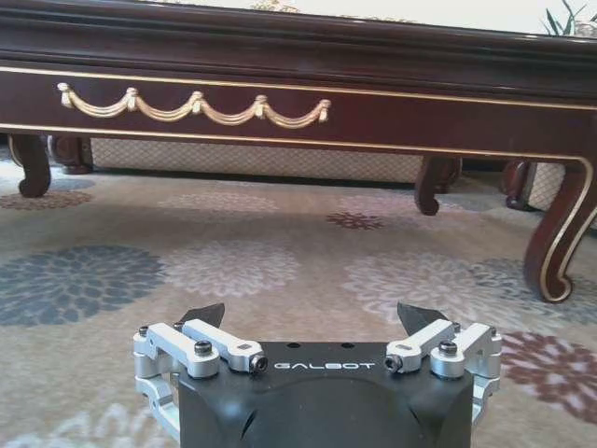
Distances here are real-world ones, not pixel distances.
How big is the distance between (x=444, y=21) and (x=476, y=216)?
66.02 inches

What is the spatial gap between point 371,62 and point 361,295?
454 mm

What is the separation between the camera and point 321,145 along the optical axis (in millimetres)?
660

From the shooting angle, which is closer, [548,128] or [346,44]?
[346,44]

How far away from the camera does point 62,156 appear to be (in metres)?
1.737

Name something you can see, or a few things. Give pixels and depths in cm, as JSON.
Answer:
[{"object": "table", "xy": [279, 89], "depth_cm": 62.4}]

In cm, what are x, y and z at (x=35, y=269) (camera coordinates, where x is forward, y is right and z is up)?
(79.8, -56.7, -9.4)

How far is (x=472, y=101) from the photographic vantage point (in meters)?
0.646

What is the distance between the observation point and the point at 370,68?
2.023 feet

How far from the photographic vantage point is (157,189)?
62.79 inches

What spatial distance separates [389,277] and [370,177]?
3.468 ft

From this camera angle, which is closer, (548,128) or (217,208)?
(548,128)

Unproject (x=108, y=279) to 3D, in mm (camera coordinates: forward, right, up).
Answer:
(776, -394, -112)

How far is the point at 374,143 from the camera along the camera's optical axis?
2.177 ft

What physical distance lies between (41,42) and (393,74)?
0.575m

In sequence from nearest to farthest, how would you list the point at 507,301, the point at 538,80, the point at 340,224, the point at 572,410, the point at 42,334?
the point at 572,410
the point at 42,334
the point at 538,80
the point at 507,301
the point at 340,224

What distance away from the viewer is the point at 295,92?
2.059ft

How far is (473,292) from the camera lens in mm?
818
